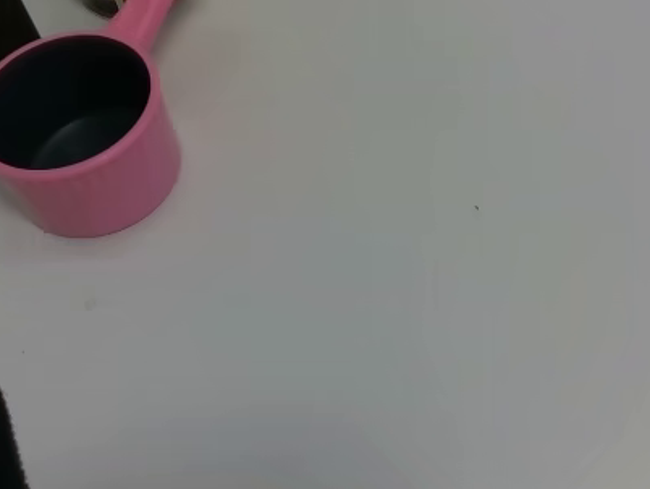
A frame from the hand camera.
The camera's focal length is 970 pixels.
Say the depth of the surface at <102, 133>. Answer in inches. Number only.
17.2
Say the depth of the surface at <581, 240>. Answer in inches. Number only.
15.1
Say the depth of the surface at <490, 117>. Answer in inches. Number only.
16.8
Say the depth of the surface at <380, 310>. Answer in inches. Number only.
14.9
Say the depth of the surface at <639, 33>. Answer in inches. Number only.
17.5
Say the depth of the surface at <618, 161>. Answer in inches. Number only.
15.9
